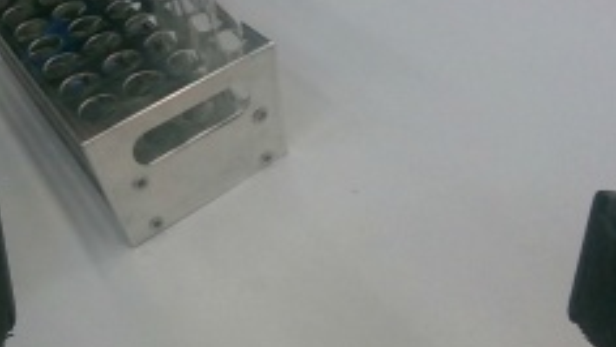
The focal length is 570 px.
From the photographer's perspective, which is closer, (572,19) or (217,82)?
(217,82)

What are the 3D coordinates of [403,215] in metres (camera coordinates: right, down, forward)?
(0.046, 0.021, 0.287)

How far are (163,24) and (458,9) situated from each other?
8.31 inches

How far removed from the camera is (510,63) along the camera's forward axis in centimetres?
36.0

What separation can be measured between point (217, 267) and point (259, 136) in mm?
72

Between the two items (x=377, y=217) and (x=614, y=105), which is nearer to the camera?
(x=377, y=217)

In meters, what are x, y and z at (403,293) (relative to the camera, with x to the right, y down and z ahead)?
(0.042, 0.054, 0.256)

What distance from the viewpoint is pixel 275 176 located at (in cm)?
31.3

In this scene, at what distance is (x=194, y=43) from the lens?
0.908 ft

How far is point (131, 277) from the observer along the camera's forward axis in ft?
0.894

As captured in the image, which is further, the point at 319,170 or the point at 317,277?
the point at 319,170

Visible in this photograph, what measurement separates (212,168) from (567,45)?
231 mm

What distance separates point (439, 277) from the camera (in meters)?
0.261

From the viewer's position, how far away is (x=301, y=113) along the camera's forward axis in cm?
34.6

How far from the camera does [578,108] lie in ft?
1.078

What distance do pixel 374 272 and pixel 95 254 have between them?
0.468ft

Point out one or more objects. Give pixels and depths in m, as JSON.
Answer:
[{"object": "metal rack", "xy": [194, 131], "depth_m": 0.275}]

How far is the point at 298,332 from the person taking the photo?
247 mm
